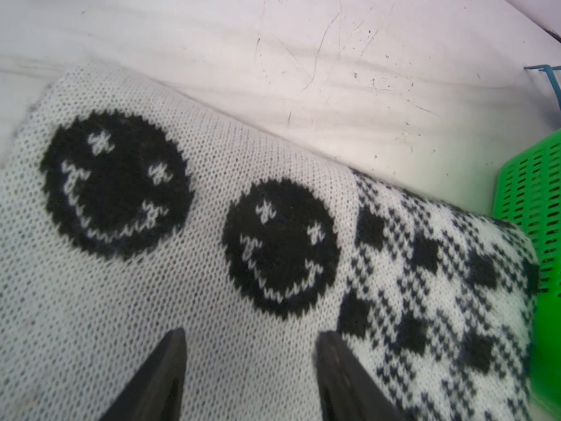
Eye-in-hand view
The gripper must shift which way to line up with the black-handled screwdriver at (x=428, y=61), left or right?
Not in view
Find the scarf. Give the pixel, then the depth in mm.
(x=167, y=288), 120 mm
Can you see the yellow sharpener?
No
